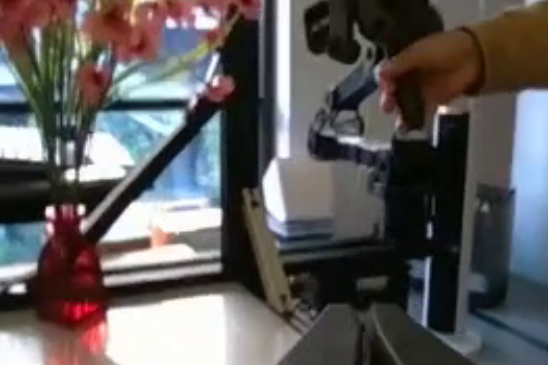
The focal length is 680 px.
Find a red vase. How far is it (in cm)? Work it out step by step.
Position in the image: (71, 299)
Endpoints: (37, 273), (100, 261)
Size in pixels = √((100 - 37)² + (273 - 261)²) = 64 px
Physical size ≈ 6.5 cm
Distance = focal length × physical size / size in pixels = 680 × 6.5 / 64 = 69.1 cm
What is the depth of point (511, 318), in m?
3.170
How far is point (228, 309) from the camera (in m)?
0.723
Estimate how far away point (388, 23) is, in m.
0.603
